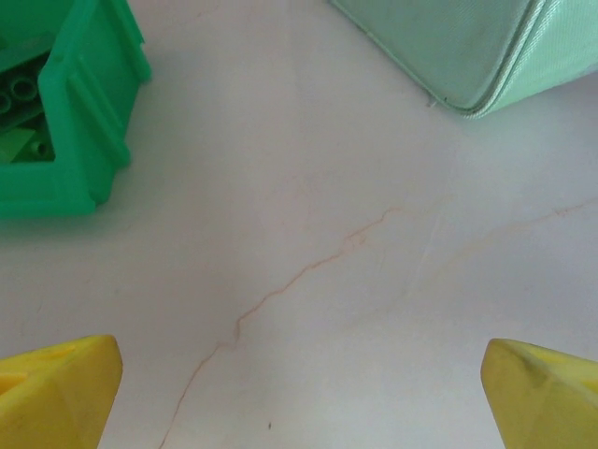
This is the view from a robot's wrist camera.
The z-distance from the camera to the spot at column 106, row 199 is 22.8 cm.
The photo places the spot at column 193, row 154 at a depth of 24.6 cm.
Along the camera's viewing axis, the spot at column 89, row 120 is 19.9 cm out.
